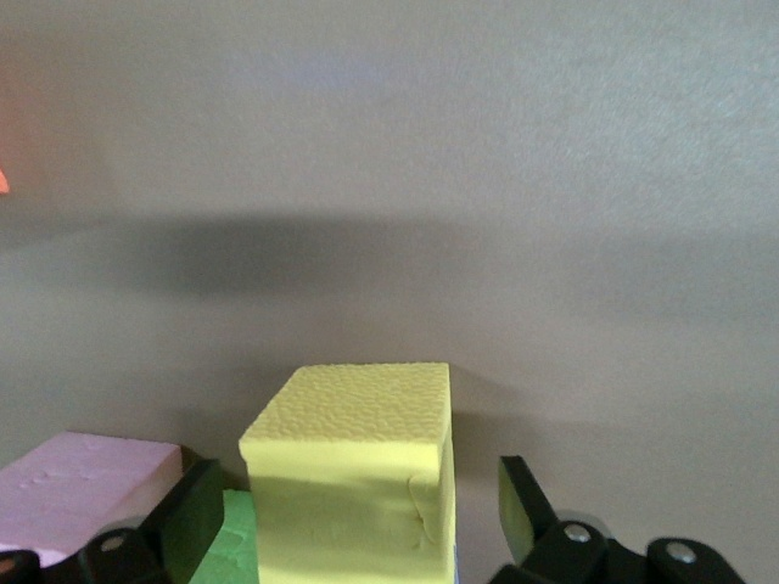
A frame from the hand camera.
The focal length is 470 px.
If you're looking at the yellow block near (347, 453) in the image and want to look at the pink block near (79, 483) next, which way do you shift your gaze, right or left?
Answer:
Left
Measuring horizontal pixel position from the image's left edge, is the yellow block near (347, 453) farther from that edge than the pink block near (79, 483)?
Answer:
Yes
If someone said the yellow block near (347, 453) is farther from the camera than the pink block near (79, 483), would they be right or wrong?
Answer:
Wrong
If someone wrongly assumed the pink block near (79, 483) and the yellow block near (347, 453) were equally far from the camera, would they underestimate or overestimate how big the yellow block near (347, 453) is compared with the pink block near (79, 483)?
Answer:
Overestimate
